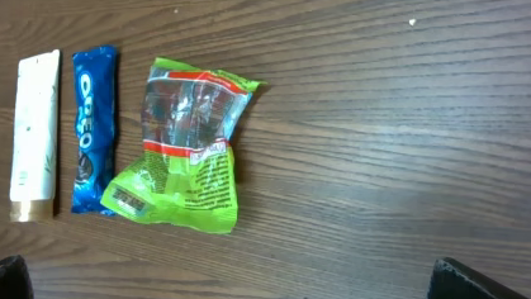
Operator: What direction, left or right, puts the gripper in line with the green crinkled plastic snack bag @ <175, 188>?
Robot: left
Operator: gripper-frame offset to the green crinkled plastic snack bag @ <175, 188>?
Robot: 5.0 cm to the left; 14.2 cm down; 25.9 cm forward
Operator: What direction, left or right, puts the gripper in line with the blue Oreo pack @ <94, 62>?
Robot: left
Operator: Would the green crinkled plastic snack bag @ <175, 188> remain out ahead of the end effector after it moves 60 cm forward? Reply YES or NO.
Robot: NO
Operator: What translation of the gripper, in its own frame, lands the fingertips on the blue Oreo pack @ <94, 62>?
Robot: 15.5 cm to the left; 5.6 cm down; 38.7 cm forward
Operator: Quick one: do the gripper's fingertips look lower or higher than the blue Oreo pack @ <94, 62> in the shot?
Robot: lower
